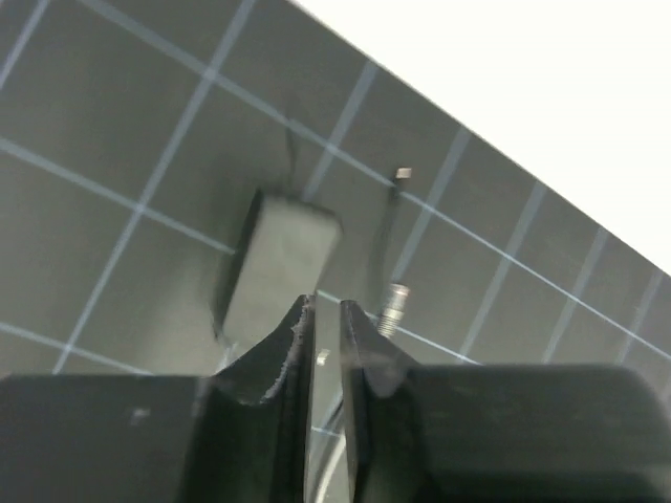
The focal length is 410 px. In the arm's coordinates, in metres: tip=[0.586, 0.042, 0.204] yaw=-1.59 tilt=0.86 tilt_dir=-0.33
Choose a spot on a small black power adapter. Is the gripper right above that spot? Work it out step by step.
Small black power adapter: pixel (278, 262)
Where the gripper would land: (248, 261)
Gap right in the picture ≈ 0.023 m
Gap up in the picture ≈ -0.002 m
Picture right, in the arm's axes = (cos(yaw), sin(yaw)) = (cos(-1.59), sin(-1.59)) = (-0.019, -1.000)
Picture up, in the arm's axes = (-sin(yaw), cos(yaw)) = (1.000, -0.019)
Move = gap right * picture right + gap up * picture up = 0.023 * (-0.019, -1.000) + (-0.002) * (1.000, -0.019) = (-0.002, -0.023) m
Goal = tip + move = (0.586, 0.042) + (-0.002, -0.023) = (0.584, 0.019) m
Length of the move = sqrt((-0.002)^2 + (-0.023)^2) = 0.023 m
Lined up (within 0.02 m)? 0.023 >= 0.02, so no
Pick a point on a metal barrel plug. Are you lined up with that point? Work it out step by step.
Metal barrel plug: pixel (394, 306)
Where the gripper would land: (248, 261)
Gap right in the picture ≈ 0.127 m
Gap up in the picture ≈ -0.044 m
Picture right, in the arm's axes = (cos(yaw), sin(yaw)) = (cos(-1.59), sin(-1.59)) = (-0.019, -1.000)
Picture up, in the arm's axes = (-sin(yaw), cos(yaw)) = (1.000, -0.019)
Move = gap right * picture right + gap up * picture up = 0.127 * (-0.019, -1.000) + (-0.044) * (1.000, -0.019) = (-0.046, -0.126) m
Goal = tip + move = (0.586, 0.042) + (-0.046, -0.126) = (0.540, -0.084) m
Length of the move = sqrt((-0.046)^2 + (-0.126)^2) = 0.134 m
Lined up (within 0.02 m)? 0.134 >= 0.02, so no
